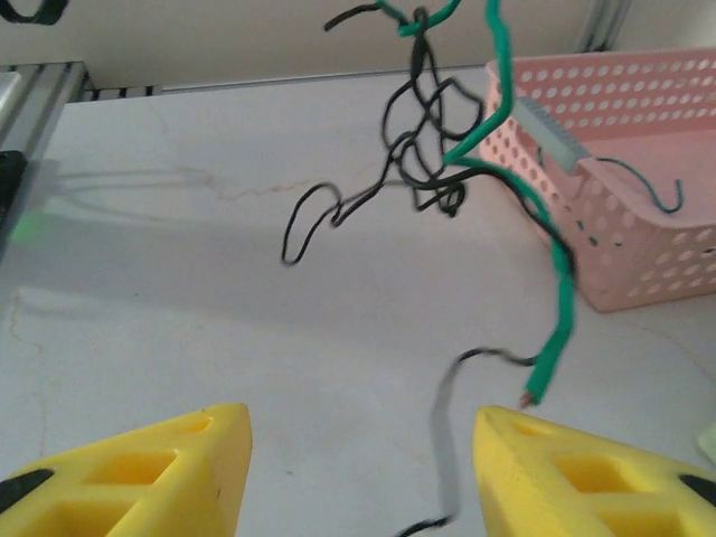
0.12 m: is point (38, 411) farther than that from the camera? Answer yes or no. Yes.
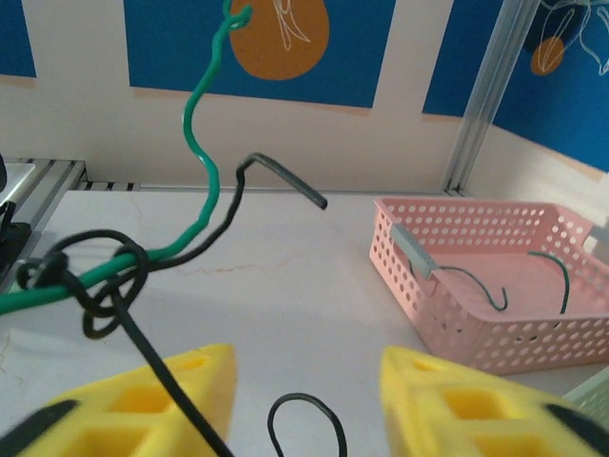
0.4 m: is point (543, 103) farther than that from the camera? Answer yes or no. Yes.
